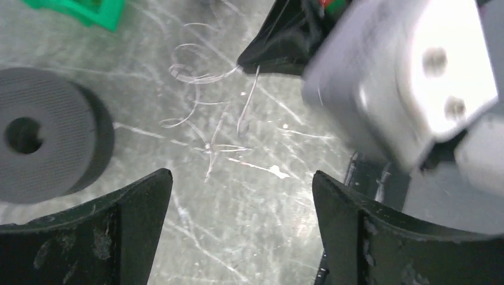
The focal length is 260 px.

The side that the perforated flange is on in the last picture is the left.
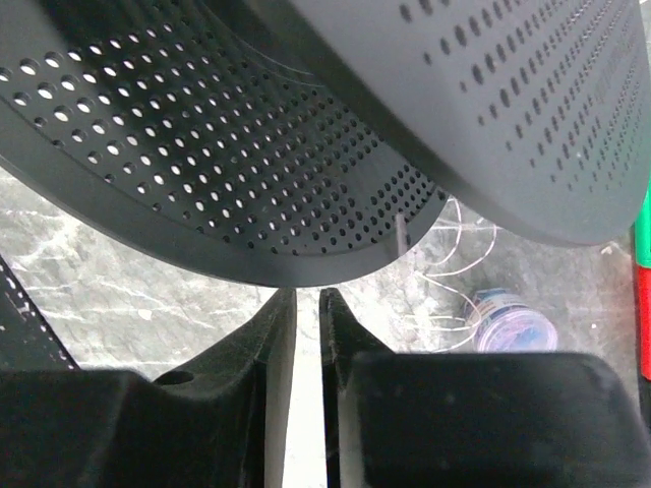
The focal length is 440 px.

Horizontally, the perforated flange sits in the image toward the left.
